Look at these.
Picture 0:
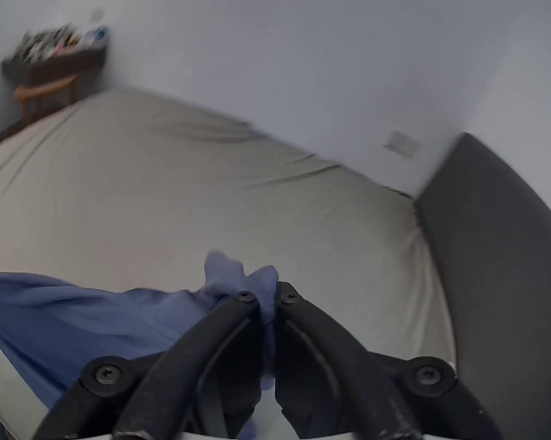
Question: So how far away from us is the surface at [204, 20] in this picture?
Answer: The distance between the lens and the surface at [204, 20] is 792 millimeters.

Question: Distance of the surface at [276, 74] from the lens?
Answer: The camera sees the surface at [276, 74] at a depth of 923 millimeters.

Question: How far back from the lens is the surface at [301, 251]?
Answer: The image puts the surface at [301, 251] at a depth of 686 millimeters.

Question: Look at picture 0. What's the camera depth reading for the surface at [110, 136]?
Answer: In camera coordinates, the surface at [110, 136] has a depth of 757 millimeters.

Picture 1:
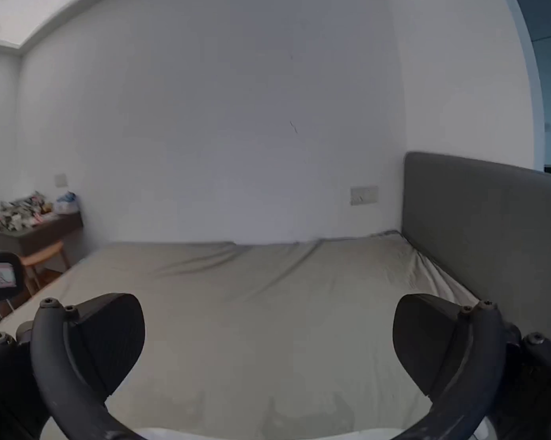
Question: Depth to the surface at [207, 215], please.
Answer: The estimated depth of the surface at [207, 215] from the camera is 1293 millimeters.

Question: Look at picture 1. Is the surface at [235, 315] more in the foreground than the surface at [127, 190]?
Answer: yes

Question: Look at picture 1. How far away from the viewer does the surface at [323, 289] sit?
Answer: Seen from the camera, the surface at [323, 289] lies at a depth of 896 millimeters.

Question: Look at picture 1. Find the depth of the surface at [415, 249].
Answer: The distance from the camera to the surface at [415, 249] comes out to 1097 millimeters.

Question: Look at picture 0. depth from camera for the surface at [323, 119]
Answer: Measured from the camera, the surface at [323, 119] is 1015 millimeters away.

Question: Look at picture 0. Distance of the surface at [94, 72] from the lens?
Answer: The surface at [94, 72] sits 984 millimeters from the camera.

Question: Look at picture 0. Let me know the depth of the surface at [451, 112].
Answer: The surface at [451, 112] has a depth from the camera of 766 millimeters.

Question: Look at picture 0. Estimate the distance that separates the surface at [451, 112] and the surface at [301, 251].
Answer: The Euclidean distance from the surface at [451, 112] to the surface at [301, 251] measures 964 millimeters.

